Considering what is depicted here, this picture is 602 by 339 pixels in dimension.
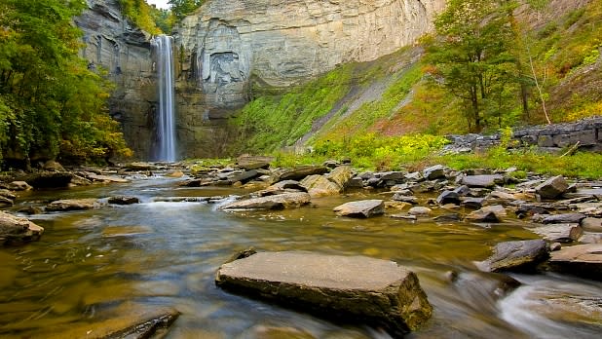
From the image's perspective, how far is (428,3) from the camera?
4028cm

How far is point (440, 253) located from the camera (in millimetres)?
4664

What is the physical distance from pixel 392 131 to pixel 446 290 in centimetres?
2478

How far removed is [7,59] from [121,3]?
3536 centimetres

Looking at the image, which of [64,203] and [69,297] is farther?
[64,203]

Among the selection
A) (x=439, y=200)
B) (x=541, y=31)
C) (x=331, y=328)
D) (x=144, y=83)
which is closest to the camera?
(x=331, y=328)

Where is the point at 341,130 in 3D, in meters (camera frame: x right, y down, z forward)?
(3.54, -3.46, 33.97)

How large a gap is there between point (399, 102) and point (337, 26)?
2044 centimetres

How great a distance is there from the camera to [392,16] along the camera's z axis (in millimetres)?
44281

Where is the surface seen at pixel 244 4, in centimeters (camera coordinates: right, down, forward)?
(-755, -2188, 5134)

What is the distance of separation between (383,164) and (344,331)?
12.7m

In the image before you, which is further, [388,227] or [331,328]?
[388,227]

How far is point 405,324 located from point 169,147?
48312 mm

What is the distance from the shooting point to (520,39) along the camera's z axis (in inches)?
737

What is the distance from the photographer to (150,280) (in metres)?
3.80

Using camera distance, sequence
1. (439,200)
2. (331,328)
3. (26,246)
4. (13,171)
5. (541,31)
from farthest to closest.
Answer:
(541,31) → (13,171) → (439,200) → (26,246) → (331,328)

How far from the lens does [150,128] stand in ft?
158

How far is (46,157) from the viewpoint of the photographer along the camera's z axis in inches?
771

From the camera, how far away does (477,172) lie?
444 inches

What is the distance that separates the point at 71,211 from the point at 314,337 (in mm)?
7383

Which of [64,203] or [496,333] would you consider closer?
[496,333]

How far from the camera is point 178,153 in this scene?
48.1m

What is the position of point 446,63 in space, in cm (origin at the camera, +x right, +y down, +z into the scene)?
(724, -525, 1925)
